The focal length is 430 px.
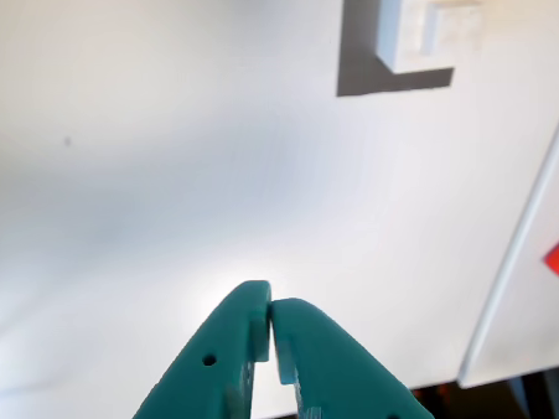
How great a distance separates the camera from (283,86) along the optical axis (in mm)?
157

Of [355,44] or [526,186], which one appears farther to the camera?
[526,186]

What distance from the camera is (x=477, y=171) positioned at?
0.659 ft

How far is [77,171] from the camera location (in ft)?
0.536

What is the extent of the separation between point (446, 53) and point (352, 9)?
0.035 meters

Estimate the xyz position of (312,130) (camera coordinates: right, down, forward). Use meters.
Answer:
(0.013, -0.032, 0.171)

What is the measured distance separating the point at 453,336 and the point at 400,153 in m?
0.164

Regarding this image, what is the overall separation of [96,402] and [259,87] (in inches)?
8.34

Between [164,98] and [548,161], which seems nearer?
[164,98]

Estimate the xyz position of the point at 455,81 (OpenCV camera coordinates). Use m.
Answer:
(0.070, -0.051, 0.168)

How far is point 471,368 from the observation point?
0.319 metres

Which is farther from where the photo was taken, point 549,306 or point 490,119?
point 549,306

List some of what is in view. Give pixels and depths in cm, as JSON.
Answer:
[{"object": "white Lego brick", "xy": [433, 16], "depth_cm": 12.7}]

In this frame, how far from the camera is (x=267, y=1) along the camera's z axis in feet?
0.450

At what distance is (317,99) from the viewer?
6.40 inches

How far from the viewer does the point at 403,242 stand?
223 millimetres

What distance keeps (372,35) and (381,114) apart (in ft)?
0.109

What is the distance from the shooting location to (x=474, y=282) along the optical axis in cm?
25.7
